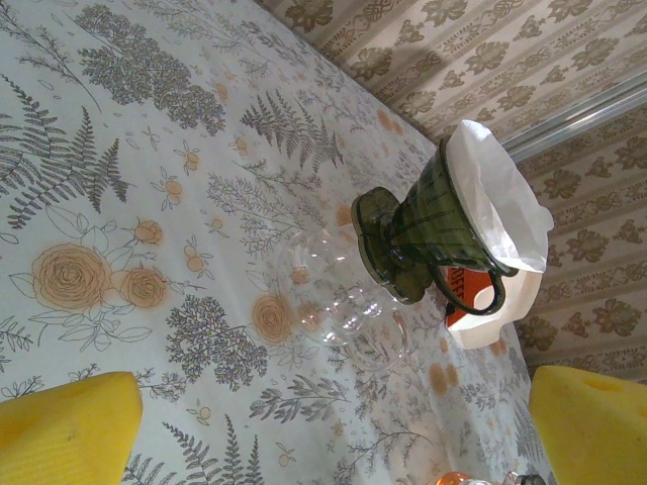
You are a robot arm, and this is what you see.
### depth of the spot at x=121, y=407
8.7 cm

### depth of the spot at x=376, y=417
37.4 cm

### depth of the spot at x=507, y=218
28.1 cm

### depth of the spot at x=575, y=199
79.0 cm

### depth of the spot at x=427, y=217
25.7 cm

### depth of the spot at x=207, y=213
31.2 cm

